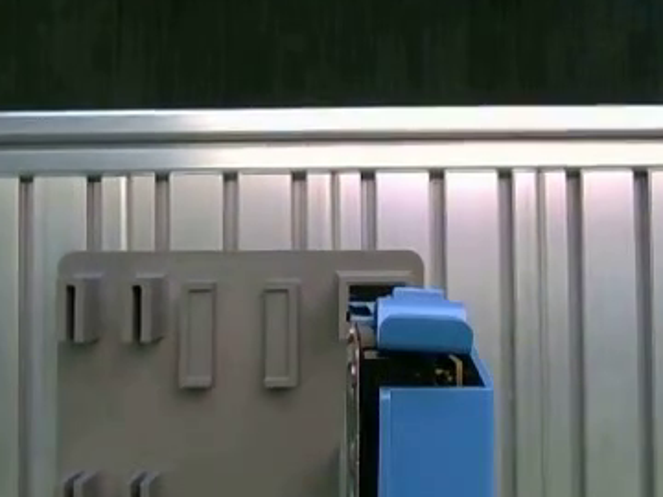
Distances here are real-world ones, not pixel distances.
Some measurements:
- How far is the spot at (80, 190) from the spot at (196, 282)? No need to be exact.
- ~90 millimeters
- Given the spot at (488, 76) and the spot at (80, 190), return the one closer to the camera.
- The spot at (80, 190)
- Tell me how far into the scene the spot at (196, 282) sits, measured from the camera. No need to be exact.
- ~403 millimeters
- Need depth of the spot at (601, 67) from the camera. No need to be exact.
- ~1233 millimeters
- Can you tell how far the spot at (448, 442) is from the camera? No need to be exact.
- ~118 millimeters
